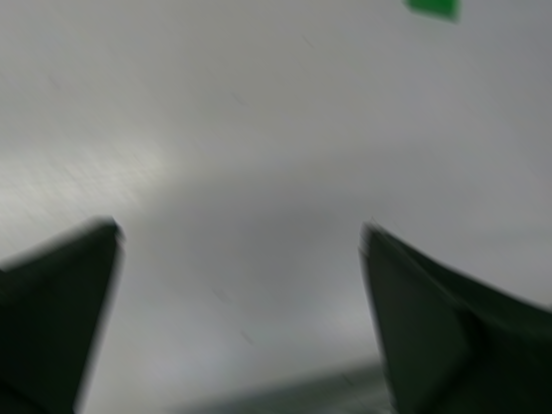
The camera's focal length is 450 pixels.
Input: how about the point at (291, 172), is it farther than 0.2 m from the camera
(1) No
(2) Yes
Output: 2
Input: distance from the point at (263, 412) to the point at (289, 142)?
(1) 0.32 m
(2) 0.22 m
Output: 2
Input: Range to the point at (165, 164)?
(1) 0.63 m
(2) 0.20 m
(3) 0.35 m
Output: 3
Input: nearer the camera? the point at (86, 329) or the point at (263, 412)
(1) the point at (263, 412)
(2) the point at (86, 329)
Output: 2
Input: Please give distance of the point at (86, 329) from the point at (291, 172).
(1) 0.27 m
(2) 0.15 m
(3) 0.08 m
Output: 1
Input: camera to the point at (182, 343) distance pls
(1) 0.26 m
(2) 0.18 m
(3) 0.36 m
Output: 3
